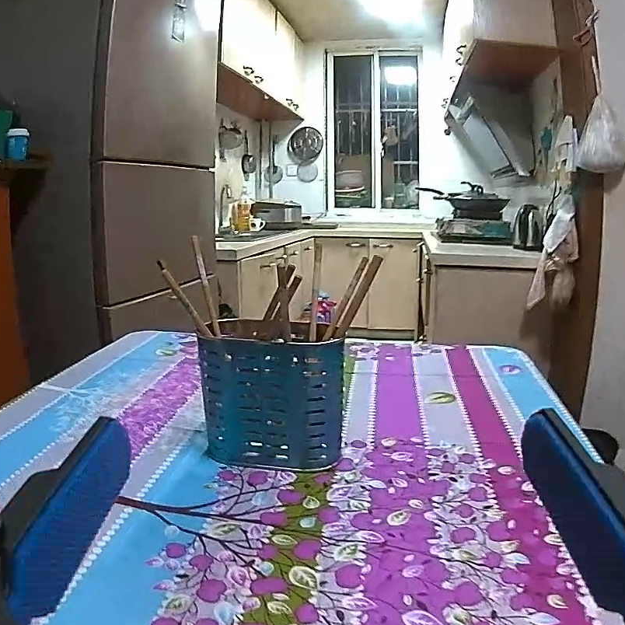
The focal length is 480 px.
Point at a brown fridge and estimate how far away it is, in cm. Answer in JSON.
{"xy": [101, 57], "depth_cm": 95.7}
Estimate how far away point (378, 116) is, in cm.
370.5
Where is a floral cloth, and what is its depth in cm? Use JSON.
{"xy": [391, 618], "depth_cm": 26.9}
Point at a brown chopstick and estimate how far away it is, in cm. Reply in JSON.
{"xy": [200, 326], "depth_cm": 46.9}
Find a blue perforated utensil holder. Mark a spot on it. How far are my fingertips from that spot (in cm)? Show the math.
Where the fingertips would meet: pixel (330, 420), depth ≈ 12.9 cm
Blue perforated utensil holder: pixel (270, 397), depth ≈ 45.3 cm
Forward = object depth - fingertip depth = 45.3 - 12.9 = 32.4 cm
Right of the fingertips ≈ -5.6 cm
Down from the fingertips ≈ 6.9 cm
Distance = sqrt(forward^2 + right^2 + down^2) = sqrt(32.4^2 + (-5.6)^2 + 6.9^2) = 33.6 cm
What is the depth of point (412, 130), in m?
3.707
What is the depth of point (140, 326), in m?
1.172
